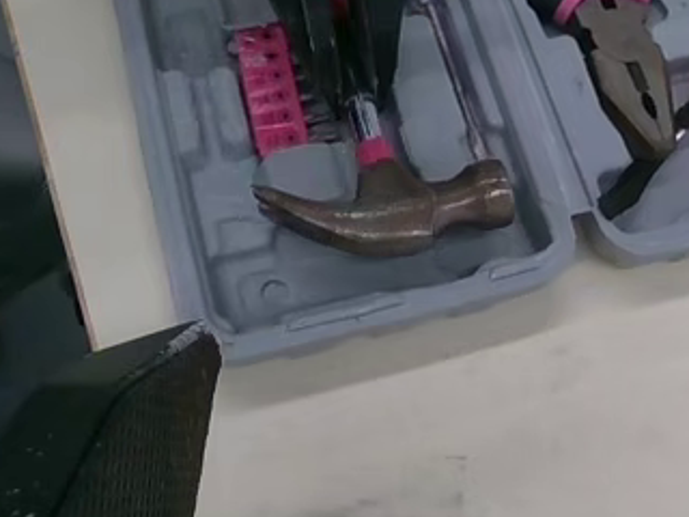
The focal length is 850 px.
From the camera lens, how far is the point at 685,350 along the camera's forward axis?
0.837ft

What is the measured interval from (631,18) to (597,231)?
8.1 centimetres

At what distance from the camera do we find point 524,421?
24.9 centimetres

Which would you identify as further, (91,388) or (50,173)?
(50,173)

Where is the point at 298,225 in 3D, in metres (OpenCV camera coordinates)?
(-0.013, -0.009, 0.253)

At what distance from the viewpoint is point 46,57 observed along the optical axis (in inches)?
11.92

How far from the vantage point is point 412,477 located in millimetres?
245

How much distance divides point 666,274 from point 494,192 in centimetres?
6.6

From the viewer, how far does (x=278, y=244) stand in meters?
0.26

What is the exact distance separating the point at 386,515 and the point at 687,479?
9.1 centimetres

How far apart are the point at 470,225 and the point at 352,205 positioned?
3.6 cm

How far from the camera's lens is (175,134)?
274 millimetres

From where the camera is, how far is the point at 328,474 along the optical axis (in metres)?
0.25

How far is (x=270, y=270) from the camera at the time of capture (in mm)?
261

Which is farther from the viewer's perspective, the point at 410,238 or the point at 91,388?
the point at 410,238

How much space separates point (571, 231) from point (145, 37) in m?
0.15

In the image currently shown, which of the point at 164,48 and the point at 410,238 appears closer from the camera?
the point at 410,238

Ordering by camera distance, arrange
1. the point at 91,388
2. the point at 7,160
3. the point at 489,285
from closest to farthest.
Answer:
the point at 91,388 < the point at 489,285 < the point at 7,160

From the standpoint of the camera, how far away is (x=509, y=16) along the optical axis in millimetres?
280

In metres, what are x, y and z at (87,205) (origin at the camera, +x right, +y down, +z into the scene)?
(-0.080, -0.016, 0.280)

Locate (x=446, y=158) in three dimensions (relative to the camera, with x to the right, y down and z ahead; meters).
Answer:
(0.032, -0.031, 0.263)

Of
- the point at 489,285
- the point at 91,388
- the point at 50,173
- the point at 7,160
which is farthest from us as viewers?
the point at 7,160

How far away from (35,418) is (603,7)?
26.4cm
